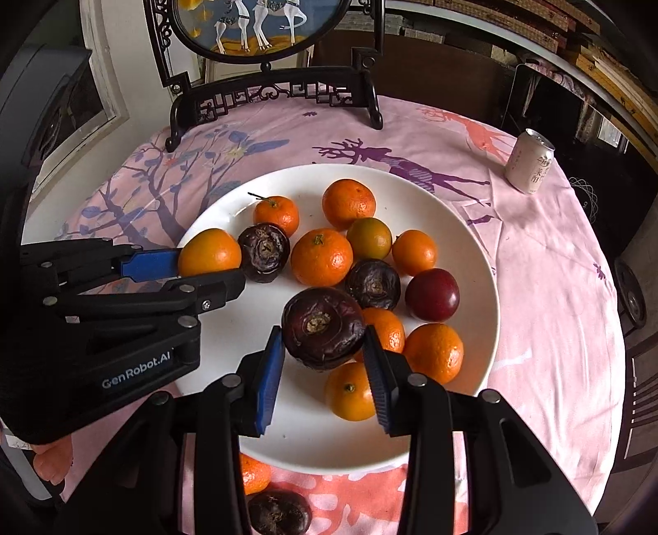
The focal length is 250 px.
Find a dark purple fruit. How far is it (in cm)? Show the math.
Location: (263, 242)
Edge pixels: (261, 223), (267, 282)
Span in pixels = √((267 − 261)² + (282 − 223)²) = 59 px
Actual span ≈ 4.5 cm
Depth = focal length × actual span ÷ span in pixels = 250 × 4.5 ÷ 59 = 19.1 cm
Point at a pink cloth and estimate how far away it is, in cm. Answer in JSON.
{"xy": [154, 196], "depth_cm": 28.9}
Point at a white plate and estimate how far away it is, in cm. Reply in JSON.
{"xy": [304, 439], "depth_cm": 12.9}
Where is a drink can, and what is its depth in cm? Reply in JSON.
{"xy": [529, 171], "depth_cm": 25.3}
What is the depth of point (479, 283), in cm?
17.2
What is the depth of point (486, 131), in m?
0.396
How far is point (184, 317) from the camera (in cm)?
7.6
